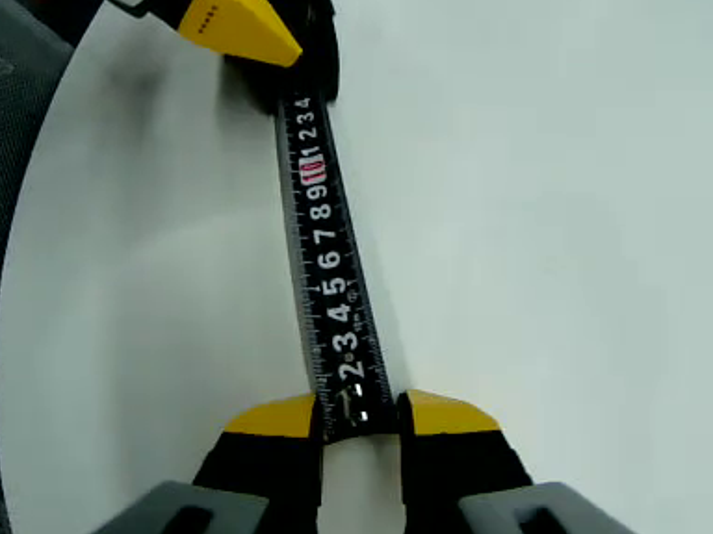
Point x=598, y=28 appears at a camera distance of 7.8 inches.
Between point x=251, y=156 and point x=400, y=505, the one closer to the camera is point x=400, y=505.
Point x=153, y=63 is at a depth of 8.4 inches.
